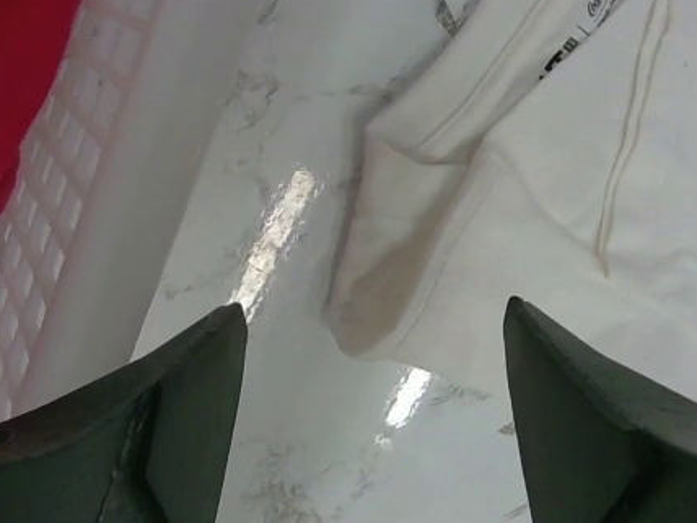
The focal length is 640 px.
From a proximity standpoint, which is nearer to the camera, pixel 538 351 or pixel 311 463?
pixel 538 351

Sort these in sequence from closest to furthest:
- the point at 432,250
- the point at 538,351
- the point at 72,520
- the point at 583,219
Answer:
the point at 72,520, the point at 538,351, the point at 432,250, the point at 583,219

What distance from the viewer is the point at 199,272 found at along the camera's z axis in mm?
226

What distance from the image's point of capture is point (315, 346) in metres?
0.253

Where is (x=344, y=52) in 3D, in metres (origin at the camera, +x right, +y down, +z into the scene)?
(-0.001, -0.072, 0.216)

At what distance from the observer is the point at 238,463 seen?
26.0cm

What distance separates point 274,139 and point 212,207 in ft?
0.103

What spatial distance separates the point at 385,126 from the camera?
23.1cm

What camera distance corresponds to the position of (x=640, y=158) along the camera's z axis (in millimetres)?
277

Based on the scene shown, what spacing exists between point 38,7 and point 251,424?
171 millimetres

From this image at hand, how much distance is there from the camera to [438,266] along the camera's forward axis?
259mm

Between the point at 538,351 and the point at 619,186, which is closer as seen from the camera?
the point at 538,351

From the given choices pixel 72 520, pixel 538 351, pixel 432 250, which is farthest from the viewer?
pixel 432 250

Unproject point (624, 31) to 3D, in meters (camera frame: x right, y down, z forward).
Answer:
(0.113, -0.094, 0.251)

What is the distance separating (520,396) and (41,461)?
93mm

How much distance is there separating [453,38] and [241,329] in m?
0.141

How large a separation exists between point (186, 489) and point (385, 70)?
0.163 m

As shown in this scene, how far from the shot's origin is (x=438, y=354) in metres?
0.275

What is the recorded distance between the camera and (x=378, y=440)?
0.280 metres

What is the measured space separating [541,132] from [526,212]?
1.33 inches

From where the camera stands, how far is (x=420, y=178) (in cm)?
24.3

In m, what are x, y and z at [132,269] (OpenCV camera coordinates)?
(-0.072, 0.003, 0.218)

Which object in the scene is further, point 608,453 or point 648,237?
point 648,237
